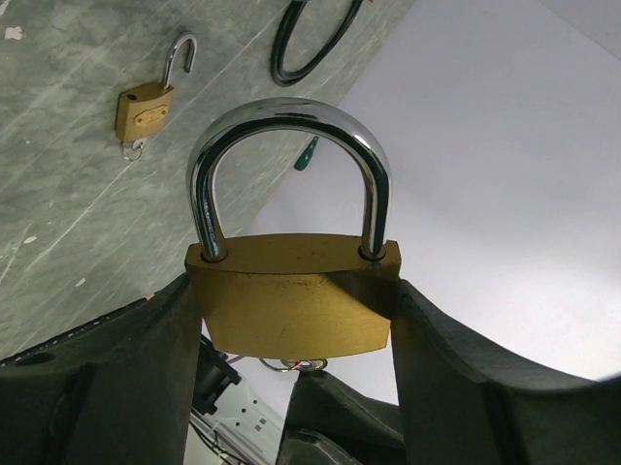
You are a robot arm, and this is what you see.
Determine the physical width of the brass padlock at pixel [295, 291]. Give it in centimeters. Answer: 5.4 centimetres
What's the camera depth reading for the brass padlock at pixel [295, 291] in centimeters? Answer: 12.9 centimetres
